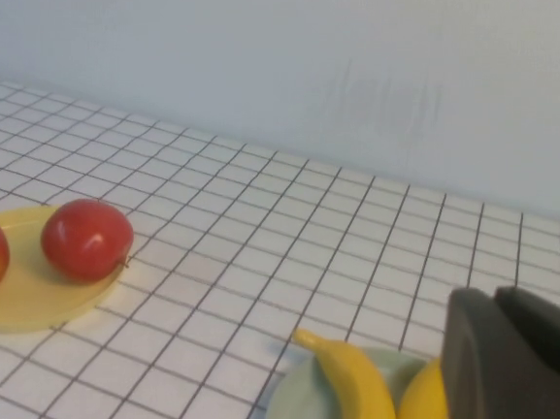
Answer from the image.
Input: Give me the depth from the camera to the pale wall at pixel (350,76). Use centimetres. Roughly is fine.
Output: 75 cm
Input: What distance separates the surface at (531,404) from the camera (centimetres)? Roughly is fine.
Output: 7 cm
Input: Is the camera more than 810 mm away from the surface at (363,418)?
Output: nope
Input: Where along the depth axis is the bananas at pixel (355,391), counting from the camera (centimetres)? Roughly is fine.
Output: 44 cm
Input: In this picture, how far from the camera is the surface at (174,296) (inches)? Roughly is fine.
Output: 22 in
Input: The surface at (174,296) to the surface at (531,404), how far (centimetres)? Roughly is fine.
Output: 51 cm
